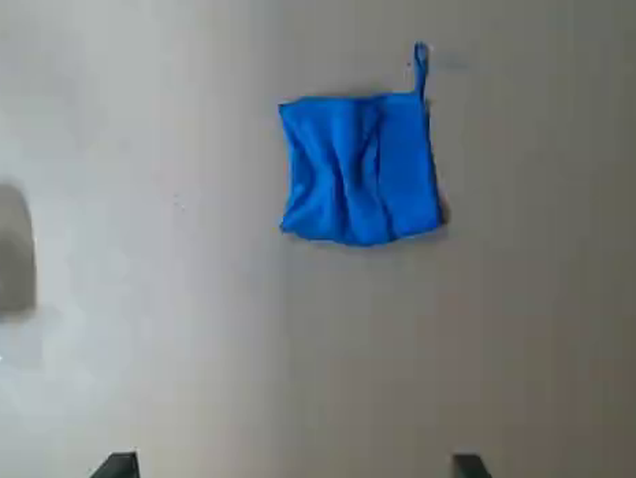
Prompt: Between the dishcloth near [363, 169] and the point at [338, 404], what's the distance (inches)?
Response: approx. 10.3 in

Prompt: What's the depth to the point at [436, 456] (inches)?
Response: approx. 23.1 in

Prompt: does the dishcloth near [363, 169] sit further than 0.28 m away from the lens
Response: yes

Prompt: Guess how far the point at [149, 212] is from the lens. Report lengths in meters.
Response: approx. 0.575 m

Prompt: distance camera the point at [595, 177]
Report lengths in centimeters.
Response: approx. 53.7 cm

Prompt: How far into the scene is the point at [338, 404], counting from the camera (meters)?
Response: approx. 0.586 m

